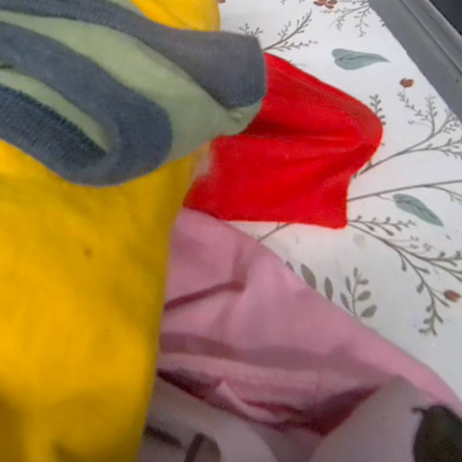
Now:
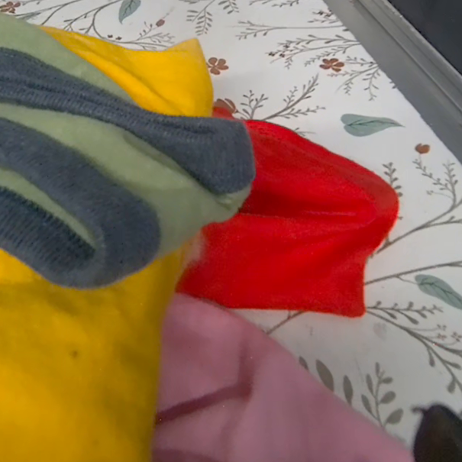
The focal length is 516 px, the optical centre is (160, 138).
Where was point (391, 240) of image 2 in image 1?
[373, 164]
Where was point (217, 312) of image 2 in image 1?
[213, 223]
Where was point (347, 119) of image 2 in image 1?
[338, 53]
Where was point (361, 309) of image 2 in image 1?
[343, 222]
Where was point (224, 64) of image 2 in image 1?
out of view
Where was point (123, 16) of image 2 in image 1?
out of view
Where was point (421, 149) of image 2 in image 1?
[405, 83]
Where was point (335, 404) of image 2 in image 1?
[318, 300]
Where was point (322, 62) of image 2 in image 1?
out of view
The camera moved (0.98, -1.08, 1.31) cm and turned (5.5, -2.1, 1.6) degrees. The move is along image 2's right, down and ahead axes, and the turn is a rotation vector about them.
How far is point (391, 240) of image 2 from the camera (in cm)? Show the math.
In image 1: (373, 164)
Lens distortion: small, but non-square pixels can throw off triangulation
Depth by eye ≈ 23.5 cm
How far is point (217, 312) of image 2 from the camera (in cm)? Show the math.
In image 1: (213, 223)
Lens distortion: small, but non-square pixels can throw off triangulation
Depth by eye ≈ 20.2 cm
